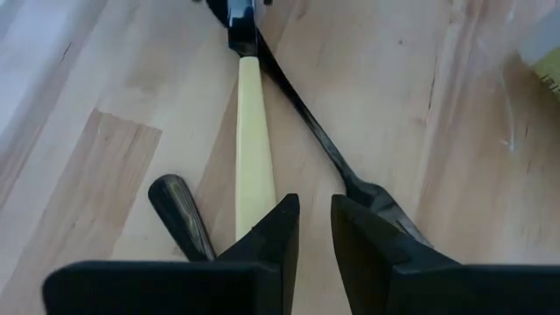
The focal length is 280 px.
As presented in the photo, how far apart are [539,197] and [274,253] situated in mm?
152

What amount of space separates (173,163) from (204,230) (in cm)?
4.0

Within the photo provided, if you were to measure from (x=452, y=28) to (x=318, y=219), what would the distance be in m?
0.14

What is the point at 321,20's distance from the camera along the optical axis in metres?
0.17

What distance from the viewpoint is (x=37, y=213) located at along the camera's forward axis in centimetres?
14.7

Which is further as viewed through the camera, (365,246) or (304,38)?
(304,38)

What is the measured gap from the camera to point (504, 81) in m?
0.15

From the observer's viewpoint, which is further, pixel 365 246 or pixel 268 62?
pixel 268 62

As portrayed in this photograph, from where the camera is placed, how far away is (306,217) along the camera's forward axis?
0.464 ft

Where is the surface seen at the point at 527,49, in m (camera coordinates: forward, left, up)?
(0.134, -0.117, 0.053)

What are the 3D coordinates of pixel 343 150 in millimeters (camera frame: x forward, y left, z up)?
(149, -32, 5)

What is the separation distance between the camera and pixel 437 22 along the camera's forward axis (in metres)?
0.16

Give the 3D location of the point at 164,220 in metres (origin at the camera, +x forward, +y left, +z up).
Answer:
(0.140, 0.058, -0.030)

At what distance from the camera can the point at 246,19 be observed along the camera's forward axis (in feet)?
0.52

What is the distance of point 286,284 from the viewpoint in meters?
0.07

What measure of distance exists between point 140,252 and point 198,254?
0.03 m

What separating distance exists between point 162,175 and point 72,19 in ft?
0.39

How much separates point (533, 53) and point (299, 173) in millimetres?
122

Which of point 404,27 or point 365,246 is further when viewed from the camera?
point 404,27

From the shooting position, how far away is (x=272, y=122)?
0.15m

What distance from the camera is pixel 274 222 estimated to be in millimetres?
78
